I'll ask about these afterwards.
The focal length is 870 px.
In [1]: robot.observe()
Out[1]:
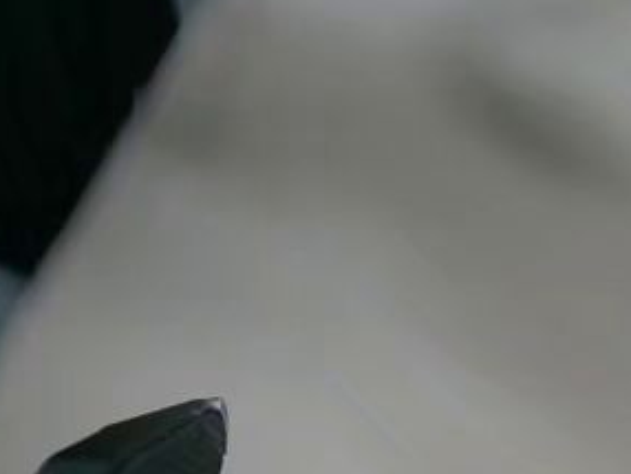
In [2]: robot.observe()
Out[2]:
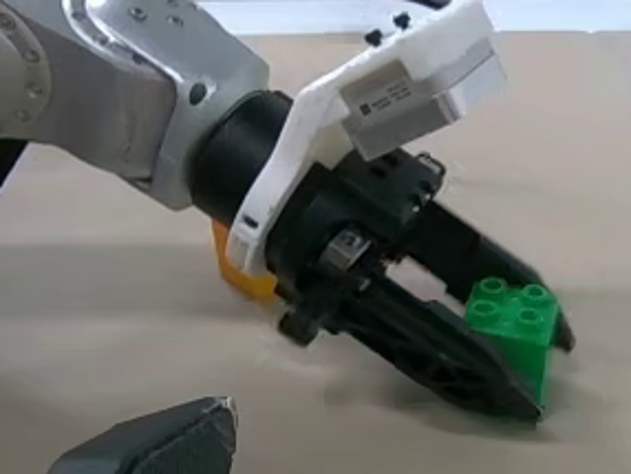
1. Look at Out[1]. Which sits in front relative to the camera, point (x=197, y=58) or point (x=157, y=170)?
point (x=157, y=170)
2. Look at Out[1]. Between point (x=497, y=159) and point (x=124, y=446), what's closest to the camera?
point (x=124, y=446)
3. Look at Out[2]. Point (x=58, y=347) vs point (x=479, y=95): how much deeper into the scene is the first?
84 mm
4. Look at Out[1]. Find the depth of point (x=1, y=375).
199 mm
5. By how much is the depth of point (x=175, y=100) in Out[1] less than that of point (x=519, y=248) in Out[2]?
115 mm
